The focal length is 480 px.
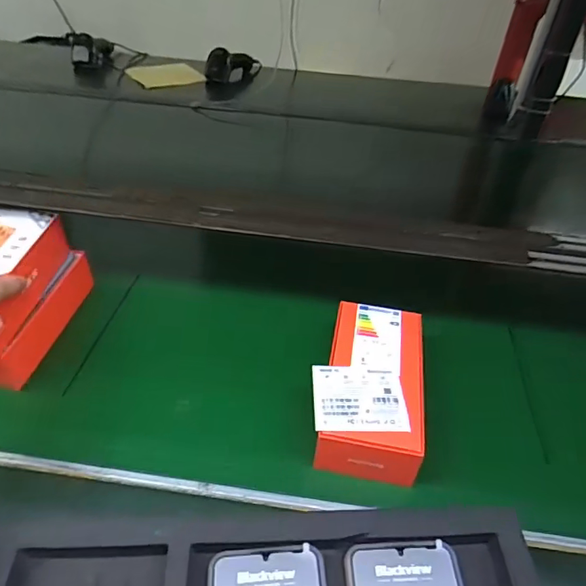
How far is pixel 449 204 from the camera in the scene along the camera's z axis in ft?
4.72

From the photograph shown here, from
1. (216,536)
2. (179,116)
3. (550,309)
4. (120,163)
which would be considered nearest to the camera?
(216,536)

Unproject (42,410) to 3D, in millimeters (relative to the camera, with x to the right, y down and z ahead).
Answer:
(-270, 127, 521)

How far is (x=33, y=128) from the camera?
138.8 centimetres

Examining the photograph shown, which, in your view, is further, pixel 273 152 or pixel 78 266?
pixel 273 152

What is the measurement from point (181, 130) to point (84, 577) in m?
1.08

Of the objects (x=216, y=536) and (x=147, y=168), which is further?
(x=147, y=168)

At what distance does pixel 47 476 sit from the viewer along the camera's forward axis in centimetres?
43.0

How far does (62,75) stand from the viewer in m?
1.33

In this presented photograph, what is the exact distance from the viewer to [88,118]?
138.5 cm

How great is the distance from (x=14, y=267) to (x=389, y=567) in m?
0.44

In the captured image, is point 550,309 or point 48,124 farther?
point 48,124

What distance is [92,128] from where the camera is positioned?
139.6 cm

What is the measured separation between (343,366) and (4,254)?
0.37 m

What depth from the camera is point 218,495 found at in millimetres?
428

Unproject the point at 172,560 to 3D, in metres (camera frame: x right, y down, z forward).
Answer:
(-0.081, 0.180, 0.325)

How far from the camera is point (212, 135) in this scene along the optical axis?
3.982 ft

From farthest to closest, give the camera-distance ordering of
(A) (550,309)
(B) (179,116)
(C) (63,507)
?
(B) (179,116), (A) (550,309), (C) (63,507)

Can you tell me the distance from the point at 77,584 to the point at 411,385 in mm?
314

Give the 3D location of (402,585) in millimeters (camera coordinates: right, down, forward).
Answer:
(74, 199, 327)

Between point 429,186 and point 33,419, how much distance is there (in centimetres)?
127.1

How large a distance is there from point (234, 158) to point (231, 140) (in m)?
0.05

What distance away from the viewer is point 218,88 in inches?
54.37
